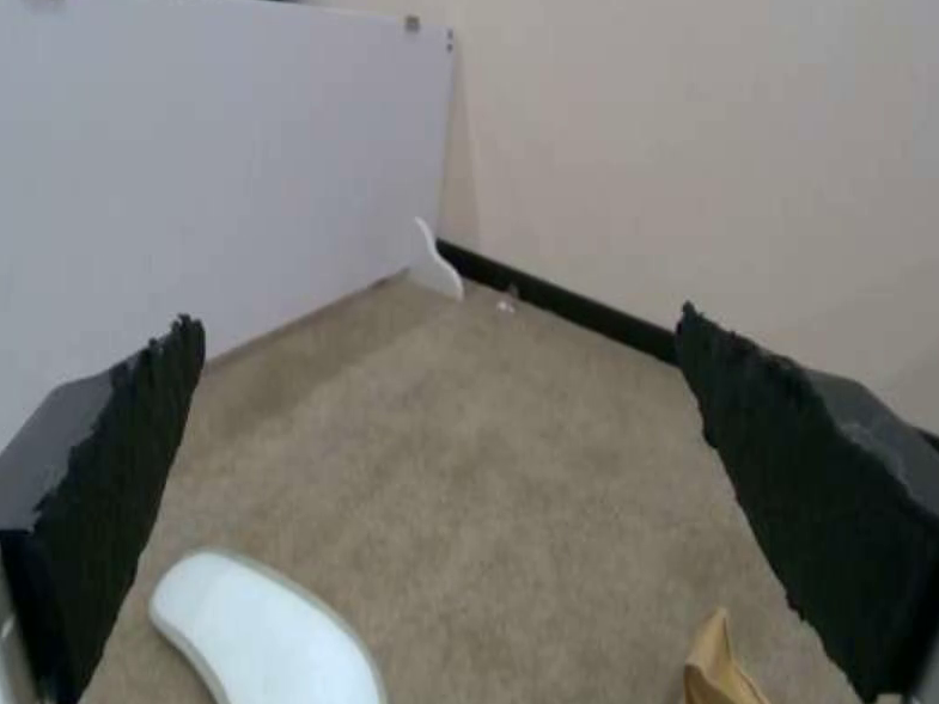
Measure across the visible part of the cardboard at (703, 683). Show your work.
Real span: about 5.7 cm
Opposite edges: (682, 694), (742, 664)
Span in the image = sqrt((742 - 682)^2 + (694 - 664)^2) = 67 px
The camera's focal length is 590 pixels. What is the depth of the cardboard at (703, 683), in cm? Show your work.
Depth = focal length * real span / span in the image = 590 * 5.7 / 67 = 50.2 cm
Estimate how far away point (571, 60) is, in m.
1.160
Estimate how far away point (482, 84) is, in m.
1.287
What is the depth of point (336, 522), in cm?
70.5
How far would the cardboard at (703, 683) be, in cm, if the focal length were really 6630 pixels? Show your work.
Depth = focal length * real span / span in the image = 6630 * 5.7 / 67 = 564.0 cm
